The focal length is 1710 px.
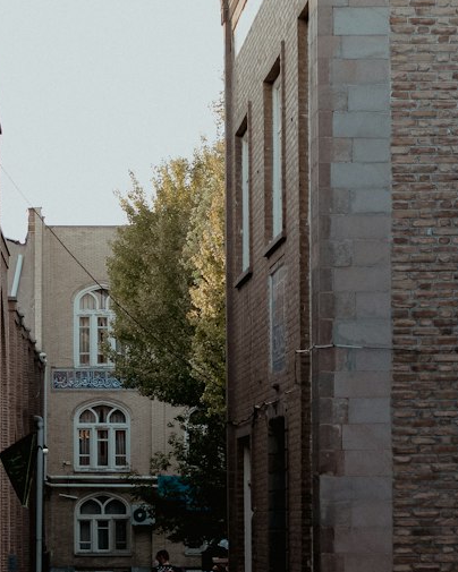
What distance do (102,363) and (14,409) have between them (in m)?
15.6

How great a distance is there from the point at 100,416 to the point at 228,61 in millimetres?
33090

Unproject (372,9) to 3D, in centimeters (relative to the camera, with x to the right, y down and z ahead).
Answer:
(120, -232, 1466)

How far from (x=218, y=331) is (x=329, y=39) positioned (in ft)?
51.4

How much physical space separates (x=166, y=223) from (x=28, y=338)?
766 centimetres

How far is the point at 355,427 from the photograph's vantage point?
14193mm

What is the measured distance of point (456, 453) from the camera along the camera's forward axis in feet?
47.0

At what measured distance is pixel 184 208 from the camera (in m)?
40.9

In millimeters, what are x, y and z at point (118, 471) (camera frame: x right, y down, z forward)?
(-3550, 5981, 54702)

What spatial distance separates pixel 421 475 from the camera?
14273mm

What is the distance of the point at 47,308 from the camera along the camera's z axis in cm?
5584

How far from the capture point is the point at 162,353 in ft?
129

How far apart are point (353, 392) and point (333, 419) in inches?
10.9

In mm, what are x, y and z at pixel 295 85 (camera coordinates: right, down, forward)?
(653, -1991, 17266)

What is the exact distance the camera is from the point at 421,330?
1439 centimetres

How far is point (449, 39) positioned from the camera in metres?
14.7

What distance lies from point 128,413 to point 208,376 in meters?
25.2

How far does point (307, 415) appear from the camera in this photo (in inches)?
650
